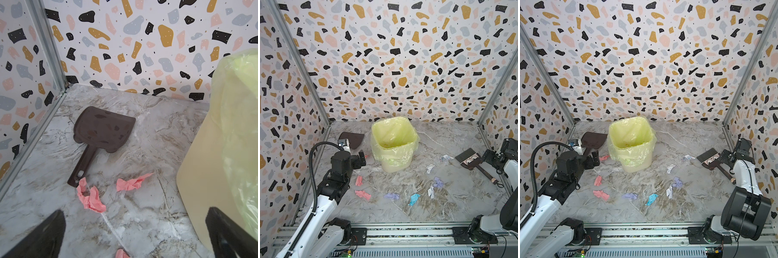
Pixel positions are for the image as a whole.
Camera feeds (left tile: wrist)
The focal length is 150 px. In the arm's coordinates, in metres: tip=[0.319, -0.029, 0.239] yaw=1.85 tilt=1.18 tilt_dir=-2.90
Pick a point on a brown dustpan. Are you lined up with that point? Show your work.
Brown dustpan: pixel (104, 129)
Spot straight below the gripper: (123, 253)
Gap right in the picture: about -0.068 m
Gap up in the picture: about 0.270 m
Picture right, in the arm's axes = (cos(yaw), sin(yaw)) = (cos(1.85), sin(1.85)) = (-0.276, 0.961)
Picture up, in the arm's axes = (-sin(yaw), cos(yaw)) = (-0.961, -0.276)
Move = gap right * picture right + gap up * picture up = -0.068 * (-0.276, 0.961) + 0.270 * (-0.961, -0.276) = (-0.241, -0.140) m
Target = tip + move = (0.319, -0.029) + (-0.241, -0.140) = (0.078, -0.169) m
Distance to move = sqrt((-0.241)^2 + (-0.140)^2) = 0.279 m
Lined up (within 0.02 m)? 0.279 >= 0.02, so no
